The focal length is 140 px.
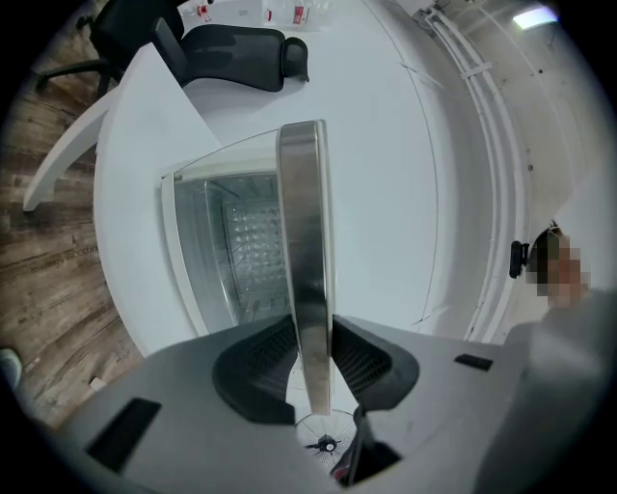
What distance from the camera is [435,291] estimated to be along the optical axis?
3.704ft

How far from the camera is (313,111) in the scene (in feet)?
2.08

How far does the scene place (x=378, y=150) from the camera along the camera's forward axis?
2.473 ft

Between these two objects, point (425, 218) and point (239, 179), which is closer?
point (239, 179)

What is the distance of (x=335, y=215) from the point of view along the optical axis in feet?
2.50

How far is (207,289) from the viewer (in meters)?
0.26

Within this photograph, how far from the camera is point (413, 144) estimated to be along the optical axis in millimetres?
807

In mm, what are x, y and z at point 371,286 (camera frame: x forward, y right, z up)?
(901, 398, -277)

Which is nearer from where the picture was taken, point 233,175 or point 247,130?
point 233,175

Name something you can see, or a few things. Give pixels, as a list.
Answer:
- door handle [300,193]

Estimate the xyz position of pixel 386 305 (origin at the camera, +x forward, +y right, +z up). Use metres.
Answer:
(0.969, 0.557, -0.456)

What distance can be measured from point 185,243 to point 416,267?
4.307 ft

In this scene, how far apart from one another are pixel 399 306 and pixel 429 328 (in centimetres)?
82.6

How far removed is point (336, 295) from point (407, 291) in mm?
628

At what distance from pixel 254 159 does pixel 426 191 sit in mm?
1227

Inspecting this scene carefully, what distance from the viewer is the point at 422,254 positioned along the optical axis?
979 millimetres

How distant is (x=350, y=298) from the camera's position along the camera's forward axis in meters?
0.88

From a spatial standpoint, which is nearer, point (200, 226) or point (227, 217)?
point (200, 226)
